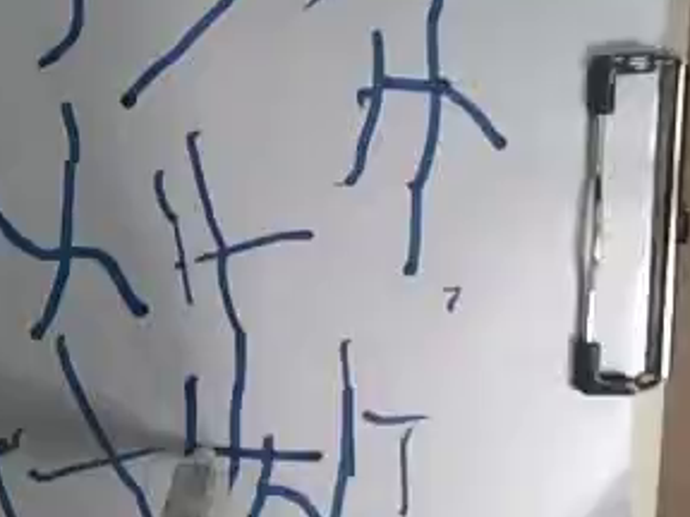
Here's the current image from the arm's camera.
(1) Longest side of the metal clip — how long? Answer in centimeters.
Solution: 9.7 cm
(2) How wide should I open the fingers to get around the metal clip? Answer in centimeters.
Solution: 3.1 cm
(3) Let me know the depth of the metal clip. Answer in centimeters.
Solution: 25.7 cm
